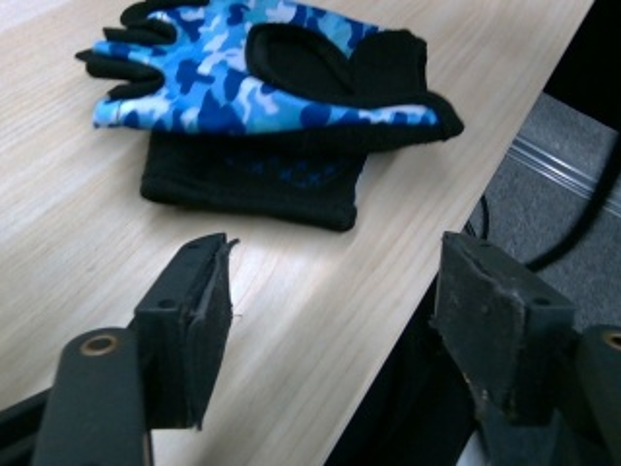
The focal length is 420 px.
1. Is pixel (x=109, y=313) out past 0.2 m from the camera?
no
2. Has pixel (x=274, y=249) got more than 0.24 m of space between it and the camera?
no
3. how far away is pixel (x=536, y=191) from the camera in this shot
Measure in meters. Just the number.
1.121
